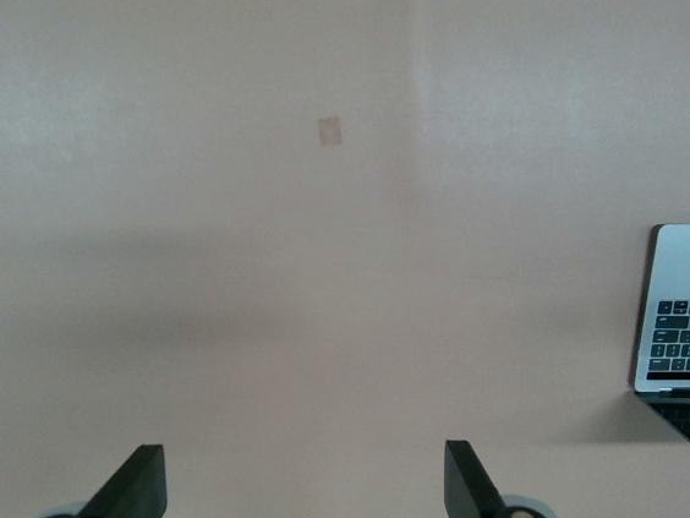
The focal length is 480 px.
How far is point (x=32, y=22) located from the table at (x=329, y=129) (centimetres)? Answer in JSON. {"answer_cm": 32.5}
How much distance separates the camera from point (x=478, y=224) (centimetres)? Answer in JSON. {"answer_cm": 54.3}
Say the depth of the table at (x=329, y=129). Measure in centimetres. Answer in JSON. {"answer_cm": 51.7}
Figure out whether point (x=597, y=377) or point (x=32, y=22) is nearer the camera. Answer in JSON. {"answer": "point (x=32, y=22)"}
